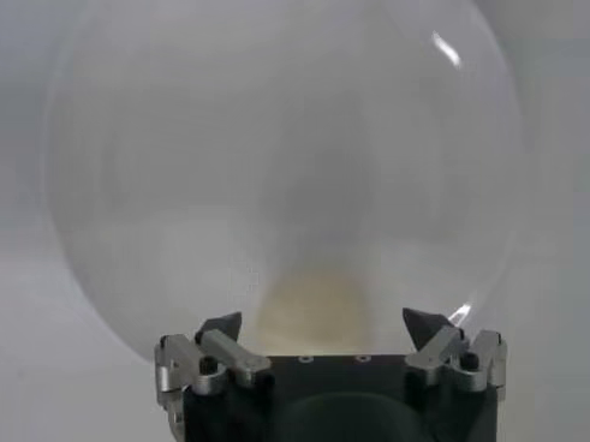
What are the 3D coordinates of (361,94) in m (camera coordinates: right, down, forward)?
(0.045, -0.086, 0.270)

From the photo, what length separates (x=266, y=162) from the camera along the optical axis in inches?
10.69

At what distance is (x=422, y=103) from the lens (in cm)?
27.2

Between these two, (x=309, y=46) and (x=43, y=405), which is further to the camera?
(x=43, y=405)

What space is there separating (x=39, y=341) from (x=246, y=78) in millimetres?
232

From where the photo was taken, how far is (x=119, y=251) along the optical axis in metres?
0.268

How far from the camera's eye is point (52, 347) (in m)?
0.280

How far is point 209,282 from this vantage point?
28.0 cm

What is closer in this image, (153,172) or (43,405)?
(153,172)

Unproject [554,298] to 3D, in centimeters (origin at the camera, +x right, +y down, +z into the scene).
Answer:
(21.2, 6.3, 31.3)

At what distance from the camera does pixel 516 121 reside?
0.261m

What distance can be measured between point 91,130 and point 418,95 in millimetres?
213

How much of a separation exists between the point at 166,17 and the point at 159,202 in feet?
0.372

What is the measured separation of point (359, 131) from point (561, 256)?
19.4 cm

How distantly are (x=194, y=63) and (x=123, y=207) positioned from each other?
0.339ft

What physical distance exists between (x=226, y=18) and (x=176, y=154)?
0.090m

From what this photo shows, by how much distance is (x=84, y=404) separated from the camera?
288 mm

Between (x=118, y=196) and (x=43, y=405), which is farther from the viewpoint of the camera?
(x=43, y=405)

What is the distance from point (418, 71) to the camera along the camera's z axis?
267 millimetres

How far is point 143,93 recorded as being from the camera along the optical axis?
0.817 ft

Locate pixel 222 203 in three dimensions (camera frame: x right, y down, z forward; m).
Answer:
(-0.049, -0.012, 0.273)
